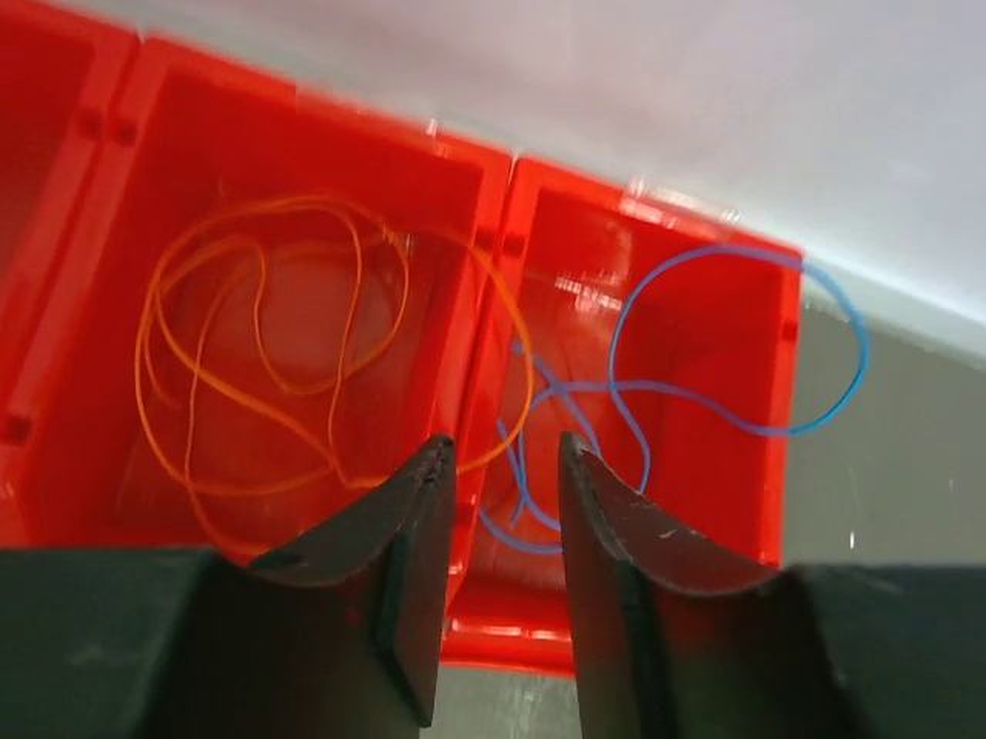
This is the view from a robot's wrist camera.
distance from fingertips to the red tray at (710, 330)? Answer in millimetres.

154 mm

